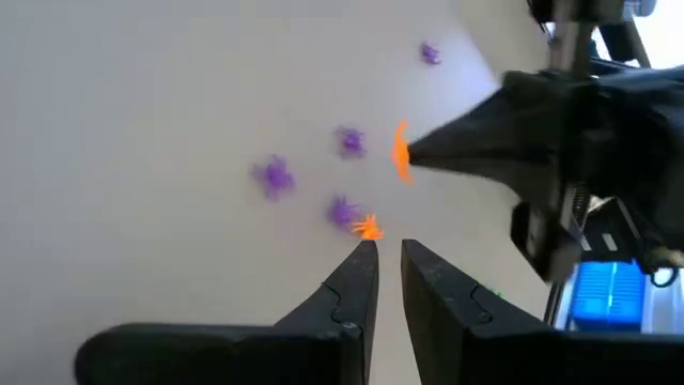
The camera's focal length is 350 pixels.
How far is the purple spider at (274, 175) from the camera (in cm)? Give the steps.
Real size ≈ 2.3 cm
Endpoints: (267, 164), (283, 191)
Apparent size = √((283 − 267)² + (191 − 164)²) = 31 px
Depth = focal length × real size / apparent size = 350 × 2.3 / 31 = 26.0 cm
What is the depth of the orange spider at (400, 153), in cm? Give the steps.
Real size ≈ 5.3 cm
Endpoints: (398, 128), (403, 181)
Apparent size = √((403 − 398)² + (181 − 128)²) = 53 px
Depth = focal length × real size / apparent size = 350 × 5.3 / 53 = 35.0 cm
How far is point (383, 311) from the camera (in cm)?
28.9
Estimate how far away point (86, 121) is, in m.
0.191
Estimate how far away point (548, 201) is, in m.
0.188
